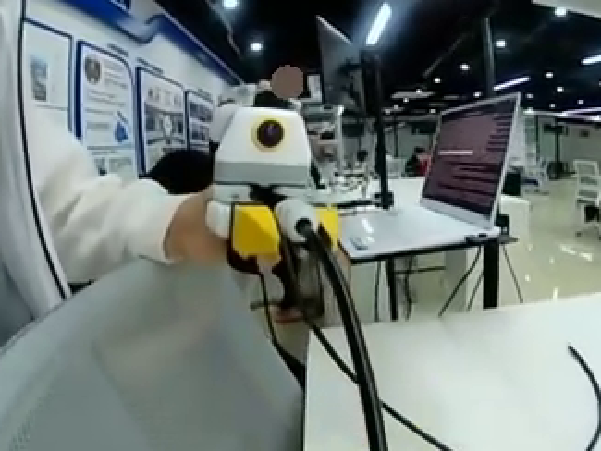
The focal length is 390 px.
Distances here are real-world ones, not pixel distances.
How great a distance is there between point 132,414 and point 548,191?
5927mm

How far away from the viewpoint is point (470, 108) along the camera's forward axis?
72.8cm

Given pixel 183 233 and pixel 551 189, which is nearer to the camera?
pixel 183 233

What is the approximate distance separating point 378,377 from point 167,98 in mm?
3029

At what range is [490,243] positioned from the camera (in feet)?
1.931

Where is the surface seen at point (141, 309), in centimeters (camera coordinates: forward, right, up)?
(31.8, -14.2, -6.7)

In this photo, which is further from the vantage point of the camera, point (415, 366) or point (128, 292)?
point (415, 366)

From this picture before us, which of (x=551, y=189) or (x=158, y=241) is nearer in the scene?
(x=158, y=241)

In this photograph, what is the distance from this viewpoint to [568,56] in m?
4.161

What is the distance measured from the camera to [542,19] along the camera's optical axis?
10.980ft

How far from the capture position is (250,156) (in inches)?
11.68

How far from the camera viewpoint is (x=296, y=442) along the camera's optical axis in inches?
15.43

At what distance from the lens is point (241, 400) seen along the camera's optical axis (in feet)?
1.192

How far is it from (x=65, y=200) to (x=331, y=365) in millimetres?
414

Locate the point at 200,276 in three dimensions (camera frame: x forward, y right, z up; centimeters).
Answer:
(42.2, -11.2, -5.3)

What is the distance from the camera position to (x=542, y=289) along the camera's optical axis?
2.469m

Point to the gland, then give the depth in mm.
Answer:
[293,220], 232 mm

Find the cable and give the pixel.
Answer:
(355, 359)

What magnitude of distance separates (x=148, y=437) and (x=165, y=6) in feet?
11.733
